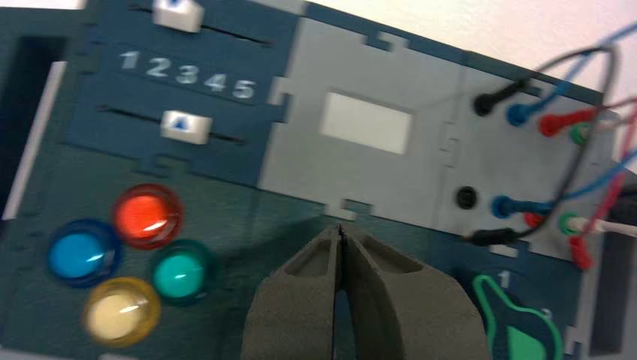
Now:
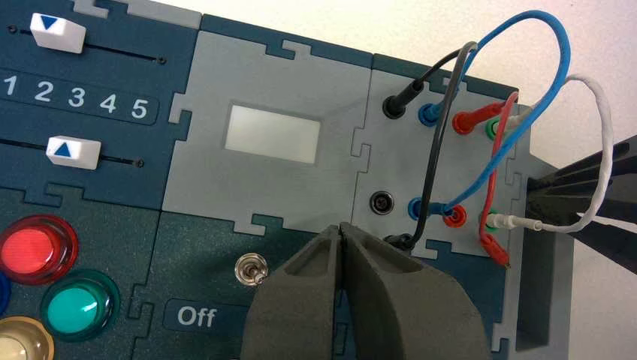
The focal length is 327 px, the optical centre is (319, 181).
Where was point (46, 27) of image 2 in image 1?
[168, 5]
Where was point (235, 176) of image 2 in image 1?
[329, 161]
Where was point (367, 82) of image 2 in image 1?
[460, 78]
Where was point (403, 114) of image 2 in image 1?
[492, 112]
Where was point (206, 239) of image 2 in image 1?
[299, 220]
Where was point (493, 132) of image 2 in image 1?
[582, 137]
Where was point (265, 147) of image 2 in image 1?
[359, 135]
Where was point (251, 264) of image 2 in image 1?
hidden
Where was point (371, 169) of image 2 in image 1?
[458, 164]
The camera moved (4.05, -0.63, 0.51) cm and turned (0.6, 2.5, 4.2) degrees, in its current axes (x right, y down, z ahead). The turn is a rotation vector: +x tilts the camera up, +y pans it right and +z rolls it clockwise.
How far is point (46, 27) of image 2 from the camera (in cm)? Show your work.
Match in image 1: (168, 5)
Lens distortion: small
Without the rotation = (168, 5) rotated by (-0.6, -2.5, -4.2) degrees = (139, 18)
Parallax in x = 139 - 46 = 93 px
Pixels from centre = 139 - 319 = -180 px
Depth = (focal length * move right - pixels from centre * move ahead) / parallax = (327 * 4.05 - (-180) * 0.51) / 93 = (1324.35 - (-91.8)) / 93 = 1416.15 / 93 = 15.2 cm
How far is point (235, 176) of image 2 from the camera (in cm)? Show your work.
Match in image 1: (329, 161)
Lens distortion: small
Without the rotation = (329, 161) rotated by (-0.6, -2.5, -4.2) degrees = (313, 164)
Parallax in x = 313 - 235 = 78 px
Pixels from centre = 313 - 319 = -6 px
Depth = (focal length * move right - pixels from centre * move ahead) / parallax = (327 * 4.05 - (-6) * 0.51) / 78 = (1324.35 - (-3.06)) / 78 = 1327.41 / 78 = 17.0 cm
